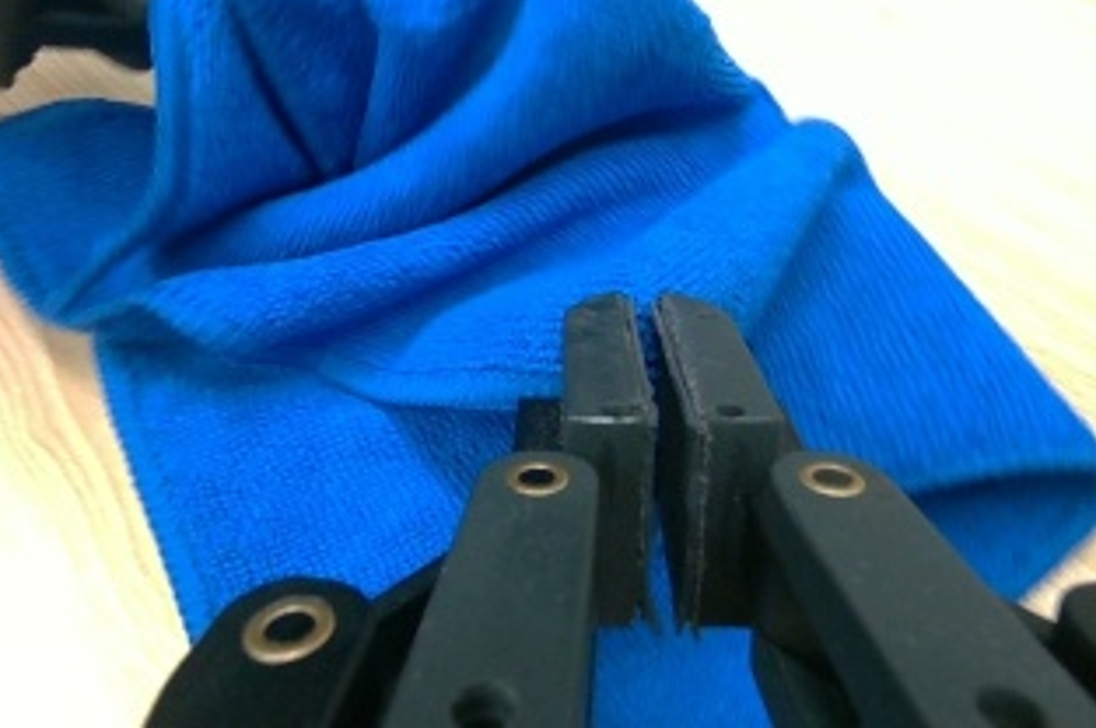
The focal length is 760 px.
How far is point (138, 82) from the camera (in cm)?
22.9
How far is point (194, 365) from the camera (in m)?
0.159
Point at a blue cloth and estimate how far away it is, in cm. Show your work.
Pixel: (460, 141)
Opposite edges: (3, 271), (909, 225)
Size in pixels = √((909 - 3)² + (271 - 225)²) = 907 px
Physical size ≈ 20.7 cm
Distance = focal length · physical size / size in pixels = 760 · 20.7 / 907 = 17.3 cm
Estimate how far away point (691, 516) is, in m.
0.076
